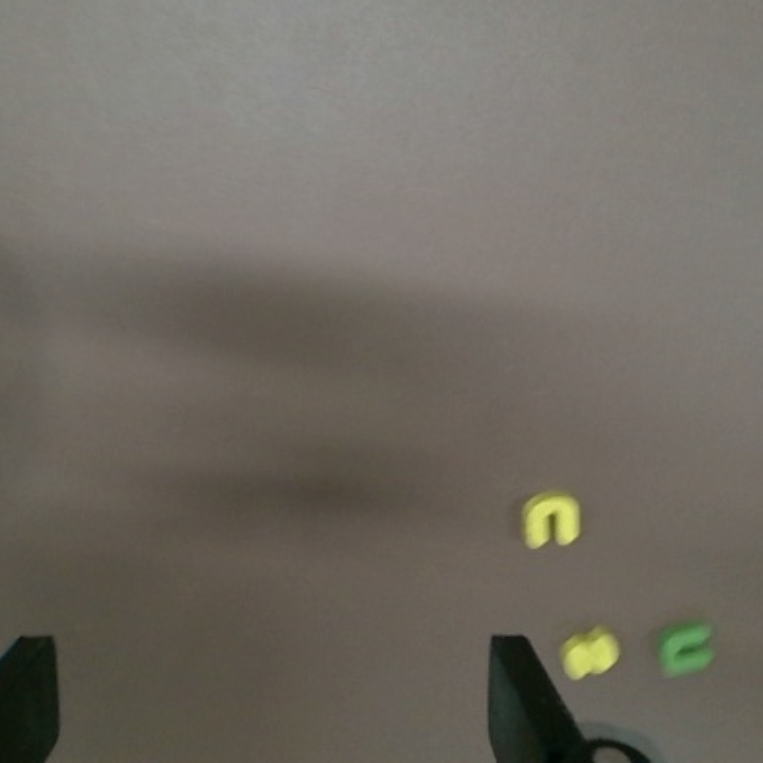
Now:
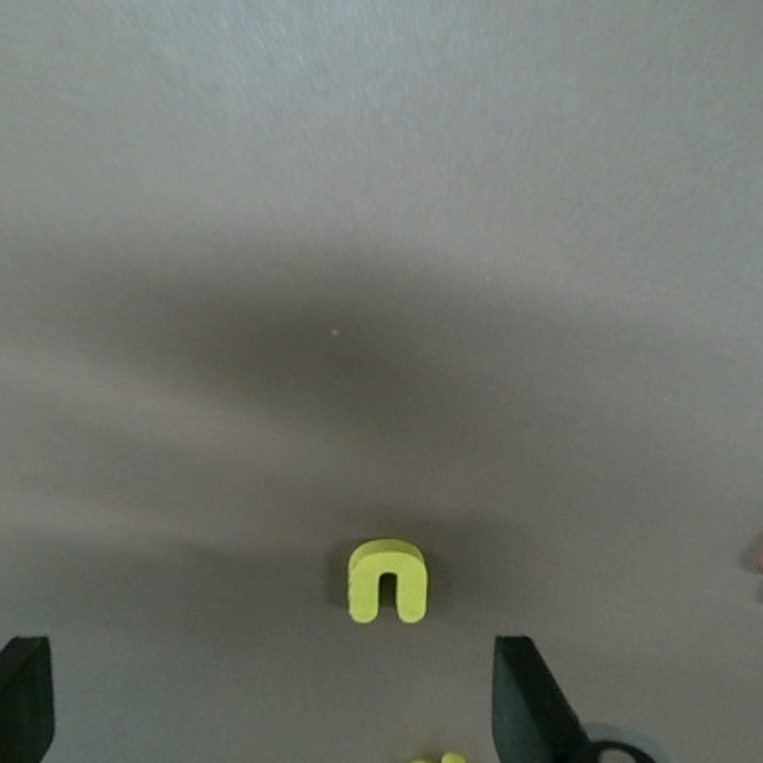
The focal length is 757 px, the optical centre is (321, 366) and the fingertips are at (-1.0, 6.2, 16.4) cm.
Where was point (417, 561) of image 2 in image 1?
[568, 504]
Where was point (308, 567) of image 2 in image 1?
[491, 513]
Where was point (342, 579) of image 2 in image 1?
[518, 521]
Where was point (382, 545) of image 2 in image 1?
[545, 496]
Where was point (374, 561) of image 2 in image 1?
[541, 507]
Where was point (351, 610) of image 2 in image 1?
[526, 541]
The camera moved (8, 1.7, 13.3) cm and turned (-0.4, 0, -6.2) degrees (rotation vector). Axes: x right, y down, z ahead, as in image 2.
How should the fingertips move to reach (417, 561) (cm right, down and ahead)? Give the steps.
Same point in image 1: (568, 504)
Lens distortion: small
With the camera's turn undone = (568, 504) rotated by (0.4, 0, 6.2) degrees = (552, 524)
Disparity in x = 552 - 417 = 135 px
Pixels from centre = 552 - 321 = 231 px
Depth = (focal length * move right - pixels from centre * move ahead) / disparity = (757 * 8 - 231 * 13.3) / 135 = (6056 - 3072.3) / 135 = 2983.7 / 135 = 22.1 cm
Right of the camera = (x - centre x) * depth / focal length = (417 - 321) * 22.1 / 757 = 2.8 cm
Down from the camera = (y - centre y) * depth / focal length = (561 - 366) * 22.1 / 757 = 5.7 cm
Offset = (right, down, depth) - fingertips = (2.8, 5.7, 22.1) - (-1.0, 6.2, 16.4) = (3.8, -0.5, 5.7) cm
Between the fingers? no
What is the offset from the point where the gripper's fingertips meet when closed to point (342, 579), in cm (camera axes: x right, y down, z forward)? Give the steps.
Same point in image 1: (518, 521)
Lens distortion: small
With the camera's turn undone = (518, 521) rotated by (0.4, 0, 6.2) degrees = (500, 536)
Disparity in x = 500 - 342 = 158 px
Pixels from centre = 500 - 321 = 179 px
Depth = (focal length * move right - pixels from centre * move ahead) / disparity = (757 * 8 - 179 * 13.3) / 158 = (6056 - 2380.7) / 158 = 3675.3 / 158 = 23.3 cm
Right of the camera = (x - centre x) * depth / focal length = (342 - 321) * 23.3 / 757 = 0.6 cm
Down from the camera = (y - centre y) * depth / focal length = (579 - 366) * 23.3 / 757 = 6.6 cm
Offset = (right, down, depth) - fingertips = (0.6, 6.6, 23.3) - (-1.0, 6.2, 16.4) = (1.6, 0.4, 6.9) cm
Between the fingers? no
